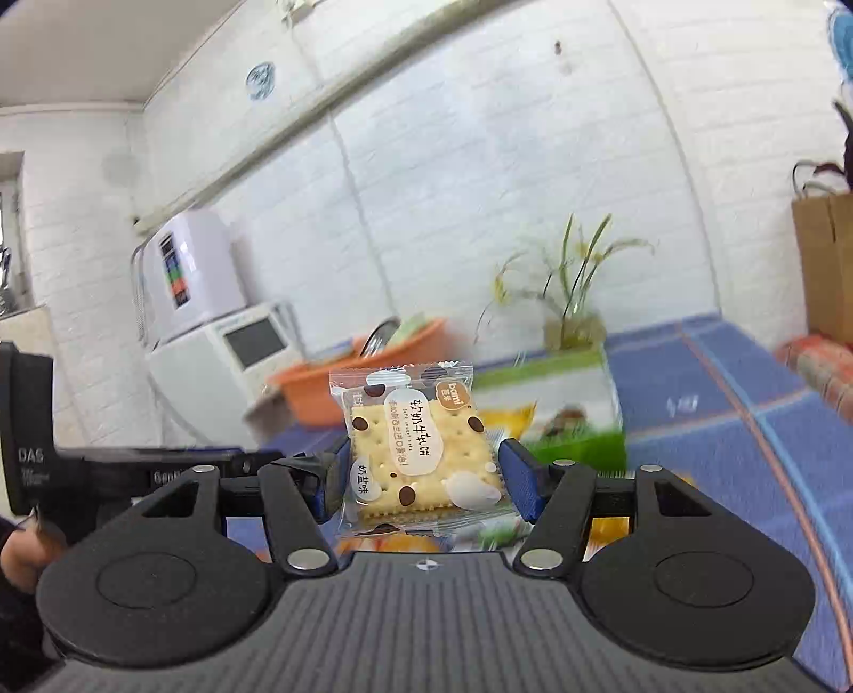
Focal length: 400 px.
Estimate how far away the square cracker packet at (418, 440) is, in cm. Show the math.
Actual size ≈ 4.5 cm
Endpoints: (351, 448), (485, 433)
Size in pixels = √((485 - 351)² + (448 - 433)²) = 135 px
Depth = focal length × actual size / size in pixels = 400 × 4.5 / 135 = 13.3 cm
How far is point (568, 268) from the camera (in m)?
0.65
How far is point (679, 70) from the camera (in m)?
0.50
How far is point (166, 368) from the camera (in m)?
0.90
